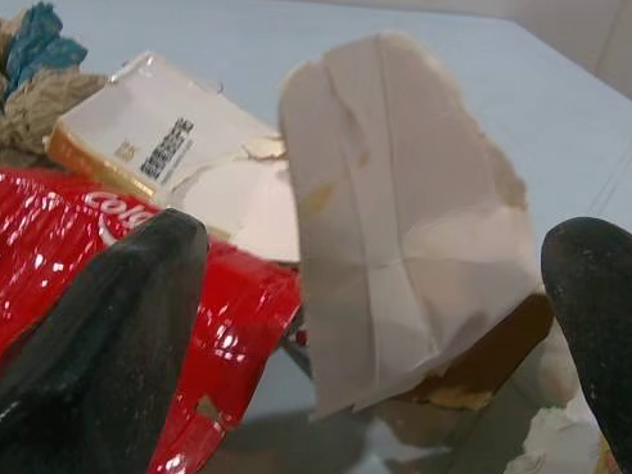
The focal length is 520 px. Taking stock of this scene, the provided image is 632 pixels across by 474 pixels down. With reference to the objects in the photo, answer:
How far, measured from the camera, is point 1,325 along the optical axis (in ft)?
0.469

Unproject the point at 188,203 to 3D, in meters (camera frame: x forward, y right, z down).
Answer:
(0.212, -0.052, -0.014)

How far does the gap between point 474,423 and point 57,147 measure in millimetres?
169

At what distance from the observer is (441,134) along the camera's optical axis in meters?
0.118

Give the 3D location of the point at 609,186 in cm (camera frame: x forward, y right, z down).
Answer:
(31.2, 17.9, -3.1)

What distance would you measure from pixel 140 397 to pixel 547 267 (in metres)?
0.077

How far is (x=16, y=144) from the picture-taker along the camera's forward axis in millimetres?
235

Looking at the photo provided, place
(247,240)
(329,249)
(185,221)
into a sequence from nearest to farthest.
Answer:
1. (185,221)
2. (329,249)
3. (247,240)

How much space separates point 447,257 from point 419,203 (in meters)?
0.016

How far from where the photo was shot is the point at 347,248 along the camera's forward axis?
11.9 centimetres

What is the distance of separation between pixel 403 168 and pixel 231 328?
60mm

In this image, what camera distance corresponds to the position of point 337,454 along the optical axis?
0.149 metres

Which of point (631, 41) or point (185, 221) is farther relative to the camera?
point (631, 41)

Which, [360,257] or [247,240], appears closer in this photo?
[360,257]

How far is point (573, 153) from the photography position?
1.151ft

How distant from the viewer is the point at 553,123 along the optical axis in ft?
1.298

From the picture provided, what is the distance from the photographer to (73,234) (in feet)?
0.515

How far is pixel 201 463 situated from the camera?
0.387 ft

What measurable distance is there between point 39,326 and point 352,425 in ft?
0.369

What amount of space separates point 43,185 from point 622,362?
163 millimetres

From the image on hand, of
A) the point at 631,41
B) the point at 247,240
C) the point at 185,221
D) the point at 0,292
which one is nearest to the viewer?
the point at 185,221

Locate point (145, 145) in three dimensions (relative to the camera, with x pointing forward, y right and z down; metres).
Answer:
(0.219, -0.071, -0.038)

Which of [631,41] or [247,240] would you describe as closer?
[247,240]
